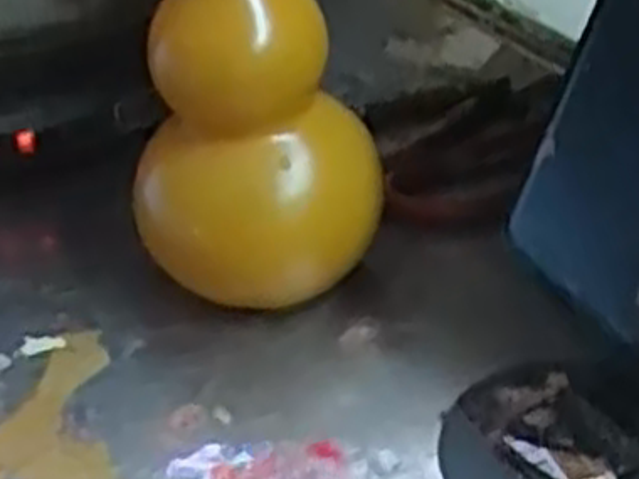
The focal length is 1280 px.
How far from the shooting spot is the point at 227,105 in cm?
48.5

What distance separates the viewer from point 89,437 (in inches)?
19.11

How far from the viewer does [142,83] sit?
617 mm

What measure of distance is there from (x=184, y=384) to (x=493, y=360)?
0.393ft

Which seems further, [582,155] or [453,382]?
[453,382]

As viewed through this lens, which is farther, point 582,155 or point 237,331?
point 237,331

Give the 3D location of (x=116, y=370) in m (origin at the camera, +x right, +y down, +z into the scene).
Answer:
(-0.080, 0.052, 0.507)

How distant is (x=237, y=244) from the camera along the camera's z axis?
507 millimetres

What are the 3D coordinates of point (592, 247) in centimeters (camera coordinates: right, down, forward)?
(8.8, 0.3, 41.4)

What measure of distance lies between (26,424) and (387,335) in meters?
0.147

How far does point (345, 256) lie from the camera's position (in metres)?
0.530

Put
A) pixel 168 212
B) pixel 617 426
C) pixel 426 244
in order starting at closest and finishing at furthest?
pixel 617 426
pixel 168 212
pixel 426 244

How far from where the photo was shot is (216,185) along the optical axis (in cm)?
49.4

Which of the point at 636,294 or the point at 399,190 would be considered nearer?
the point at 636,294

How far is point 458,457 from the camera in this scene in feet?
1.474

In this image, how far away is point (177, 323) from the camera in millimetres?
525

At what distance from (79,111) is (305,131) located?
0.137 metres

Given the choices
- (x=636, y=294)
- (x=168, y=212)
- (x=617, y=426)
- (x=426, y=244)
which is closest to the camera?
(x=636, y=294)

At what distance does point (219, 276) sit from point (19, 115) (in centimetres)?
12.6

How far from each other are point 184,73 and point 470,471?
0.186m

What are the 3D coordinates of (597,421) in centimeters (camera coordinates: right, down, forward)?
(9.7, 6.3, 44.8)

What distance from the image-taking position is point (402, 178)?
1.967 feet

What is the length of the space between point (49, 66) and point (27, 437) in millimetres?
183
